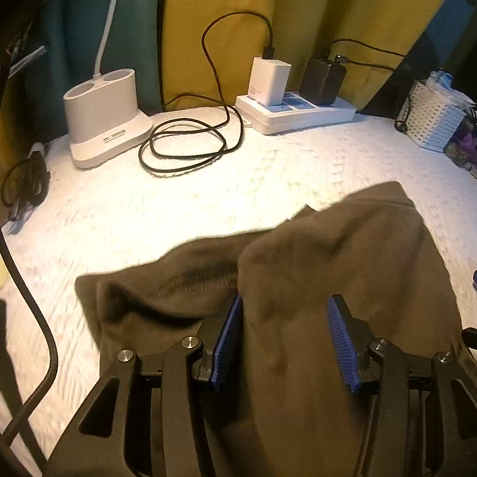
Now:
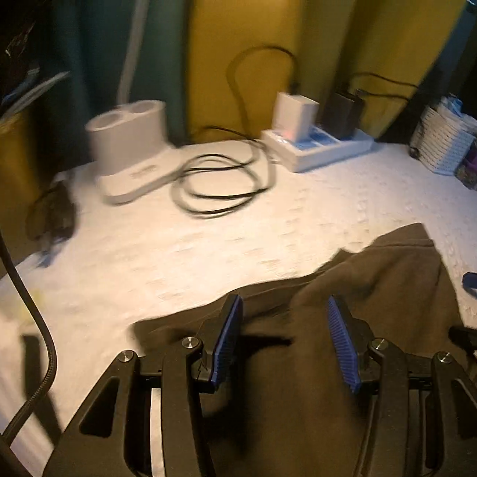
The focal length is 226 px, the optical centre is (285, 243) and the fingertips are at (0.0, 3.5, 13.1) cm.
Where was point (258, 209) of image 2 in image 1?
[223, 167]
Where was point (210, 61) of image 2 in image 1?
[184, 29]
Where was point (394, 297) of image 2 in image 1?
[367, 257]
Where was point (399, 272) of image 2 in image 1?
[369, 231]
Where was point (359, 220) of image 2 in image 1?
[332, 182]
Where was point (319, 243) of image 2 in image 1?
[284, 201]
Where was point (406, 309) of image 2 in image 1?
[383, 271]
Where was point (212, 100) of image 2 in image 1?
[186, 69]
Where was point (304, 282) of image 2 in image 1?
[260, 236]
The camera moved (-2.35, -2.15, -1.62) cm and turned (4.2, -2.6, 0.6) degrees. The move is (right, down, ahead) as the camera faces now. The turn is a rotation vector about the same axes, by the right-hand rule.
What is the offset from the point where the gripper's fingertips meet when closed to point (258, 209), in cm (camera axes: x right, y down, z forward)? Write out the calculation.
Same point in image 1: (223, 167)
Lens distortion: too large to triangulate
Depth by eye ≈ 21.8 cm
Right of the camera = (x - centre x) · depth / focal length = (258 - 285) · 21.8 / 226 = -2.6 cm
Down from the camera = (y - centre y) · depth / focal length = (209 - 243) · 21.8 / 226 = -3.3 cm
Offset = (right, down, depth) - fingertips = (-2.6, -3.3, 21.8) - (0.0, 3.5, 13.1) = (-2.6, -6.8, 8.7) cm
Would closing now pinch that exact spot? no
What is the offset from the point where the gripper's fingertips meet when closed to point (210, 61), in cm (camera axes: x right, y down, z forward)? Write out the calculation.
Same point in image 1: (184, 29)
Lens distortion: too large to triangulate
Depth by eye ≈ 18.3 cm
Right of the camera ≈ -8.5 cm
Down from the camera ≈ -20.5 cm
Offset = (right, down, depth) - fingertips = (-8.5, -20.5, 18.3) - (0.0, 3.5, 13.1) = (-8.5, -24.0, 5.2) cm
Would closing now pinch that exact spot? no
